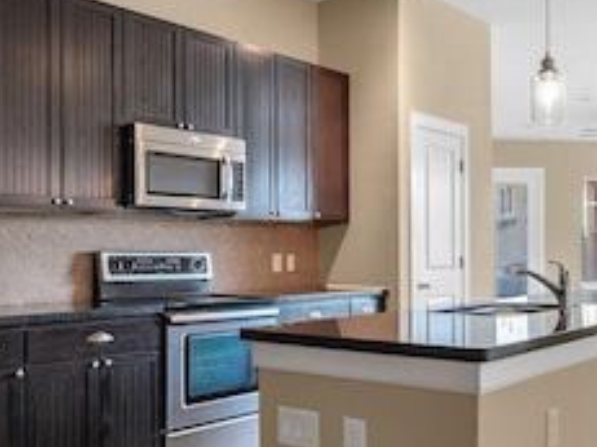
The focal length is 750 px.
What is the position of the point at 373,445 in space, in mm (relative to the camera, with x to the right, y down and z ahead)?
(219, 637, 2097)

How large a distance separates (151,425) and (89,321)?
1.98 ft

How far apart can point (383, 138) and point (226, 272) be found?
1363 millimetres

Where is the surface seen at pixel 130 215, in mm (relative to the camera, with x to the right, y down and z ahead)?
(-922, -33, 4301)

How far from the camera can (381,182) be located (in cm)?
499

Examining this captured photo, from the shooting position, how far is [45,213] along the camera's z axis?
389cm

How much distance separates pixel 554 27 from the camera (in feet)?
19.5

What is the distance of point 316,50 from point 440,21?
2.99 ft

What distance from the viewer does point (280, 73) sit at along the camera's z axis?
15.9 ft

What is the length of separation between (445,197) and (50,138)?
276 cm

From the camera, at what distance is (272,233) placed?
5.11m

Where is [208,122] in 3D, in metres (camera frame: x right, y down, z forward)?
(-0.50, -0.56, 4.38)

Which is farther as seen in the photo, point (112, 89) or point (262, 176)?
point (262, 176)

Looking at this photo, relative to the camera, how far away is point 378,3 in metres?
5.08

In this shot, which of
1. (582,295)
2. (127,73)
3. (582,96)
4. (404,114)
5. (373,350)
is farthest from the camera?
(582,96)

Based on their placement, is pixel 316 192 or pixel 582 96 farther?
pixel 582 96

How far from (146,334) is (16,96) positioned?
123 cm

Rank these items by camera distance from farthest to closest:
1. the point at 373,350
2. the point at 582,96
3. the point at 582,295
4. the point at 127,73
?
1. the point at 582,96
2. the point at 127,73
3. the point at 582,295
4. the point at 373,350

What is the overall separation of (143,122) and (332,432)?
233 cm

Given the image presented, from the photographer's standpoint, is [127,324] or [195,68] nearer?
[127,324]

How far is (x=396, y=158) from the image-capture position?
4.91 m

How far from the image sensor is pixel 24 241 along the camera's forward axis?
3861 millimetres

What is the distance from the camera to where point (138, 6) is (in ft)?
14.2
